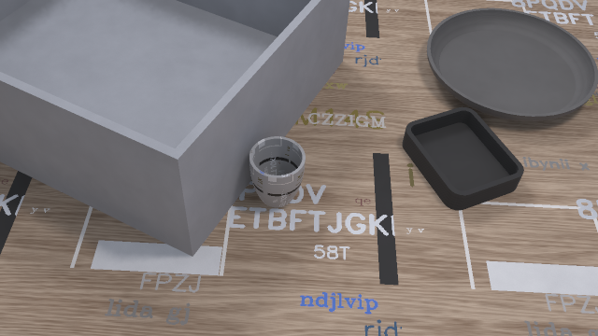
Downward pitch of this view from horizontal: 49 degrees
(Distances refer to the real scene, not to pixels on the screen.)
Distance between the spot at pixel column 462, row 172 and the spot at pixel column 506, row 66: 7.1 inches
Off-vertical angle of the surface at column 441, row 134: 90 degrees
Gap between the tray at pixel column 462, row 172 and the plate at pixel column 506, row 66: 0.3 inches
